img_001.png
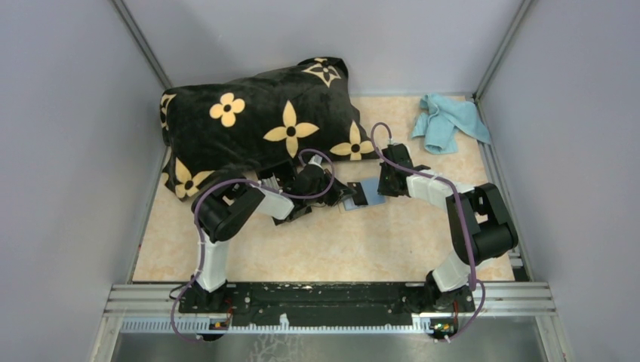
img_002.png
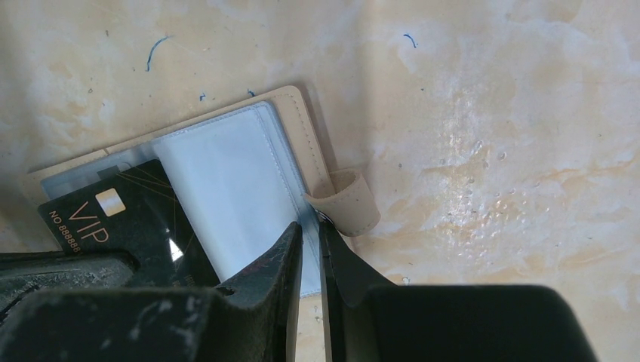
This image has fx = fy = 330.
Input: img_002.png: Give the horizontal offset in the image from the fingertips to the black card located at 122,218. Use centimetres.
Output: 8.7 cm left
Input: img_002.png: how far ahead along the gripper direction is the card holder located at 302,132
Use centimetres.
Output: 2.7 cm
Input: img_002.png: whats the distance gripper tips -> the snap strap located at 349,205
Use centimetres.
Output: 2.3 cm
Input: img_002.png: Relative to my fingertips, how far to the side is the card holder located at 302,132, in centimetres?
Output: 0.4 cm left
